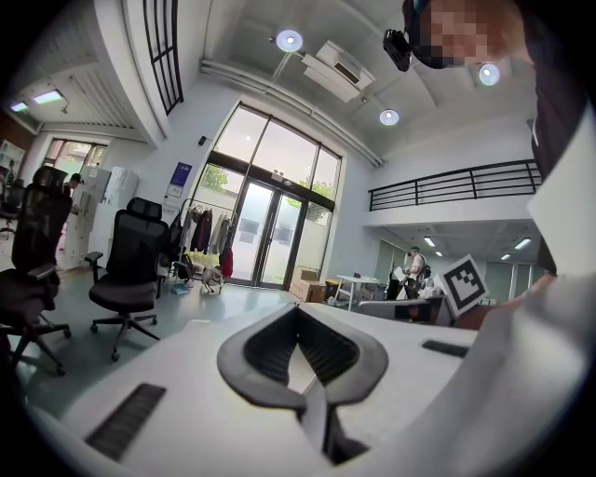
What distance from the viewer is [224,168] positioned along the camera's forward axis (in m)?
2.704

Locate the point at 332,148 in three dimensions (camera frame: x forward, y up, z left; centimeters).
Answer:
(409.6, 289.0, -114.3)

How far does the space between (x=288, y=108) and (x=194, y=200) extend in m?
3.367

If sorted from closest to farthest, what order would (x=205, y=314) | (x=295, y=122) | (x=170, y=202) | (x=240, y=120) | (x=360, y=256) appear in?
1. (x=205, y=314)
2. (x=170, y=202)
3. (x=240, y=120)
4. (x=295, y=122)
5. (x=360, y=256)

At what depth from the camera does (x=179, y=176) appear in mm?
2026

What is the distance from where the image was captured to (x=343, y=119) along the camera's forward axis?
3.758 meters

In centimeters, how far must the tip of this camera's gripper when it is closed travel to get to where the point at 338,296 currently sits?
359.0

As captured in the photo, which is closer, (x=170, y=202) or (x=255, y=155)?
(x=170, y=202)

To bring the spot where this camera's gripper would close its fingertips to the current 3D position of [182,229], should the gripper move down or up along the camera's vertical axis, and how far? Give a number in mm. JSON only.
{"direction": "up", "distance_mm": 174}

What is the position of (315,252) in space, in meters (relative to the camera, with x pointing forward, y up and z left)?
(3.912, -0.431, -0.485)

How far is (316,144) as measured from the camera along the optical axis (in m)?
3.925

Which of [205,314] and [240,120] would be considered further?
[240,120]

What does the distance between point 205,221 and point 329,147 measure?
4.189 m

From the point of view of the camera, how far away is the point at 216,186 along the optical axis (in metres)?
2.673

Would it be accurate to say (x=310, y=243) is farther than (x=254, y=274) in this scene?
Yes

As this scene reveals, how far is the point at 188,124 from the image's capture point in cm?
196.5

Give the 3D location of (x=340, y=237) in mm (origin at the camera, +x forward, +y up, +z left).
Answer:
(3960, -11, -1224)

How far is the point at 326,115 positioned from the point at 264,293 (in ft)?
16.071

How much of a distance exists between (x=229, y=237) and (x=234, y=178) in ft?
4.302

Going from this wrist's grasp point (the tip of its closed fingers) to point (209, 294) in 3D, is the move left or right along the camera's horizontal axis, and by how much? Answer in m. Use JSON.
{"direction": "left", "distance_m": 1.504}

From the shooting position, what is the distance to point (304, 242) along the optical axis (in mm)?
3747

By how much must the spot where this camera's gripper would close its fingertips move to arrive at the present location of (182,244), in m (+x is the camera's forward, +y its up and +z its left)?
(1.827, -0.076, 1.920)

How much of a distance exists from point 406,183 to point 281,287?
469.1 centimetres

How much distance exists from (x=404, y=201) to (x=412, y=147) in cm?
202.1

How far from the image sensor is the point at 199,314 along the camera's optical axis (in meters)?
1.439

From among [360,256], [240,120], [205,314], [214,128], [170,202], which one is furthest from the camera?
[360,256]

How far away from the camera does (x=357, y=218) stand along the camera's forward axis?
14.095 feet
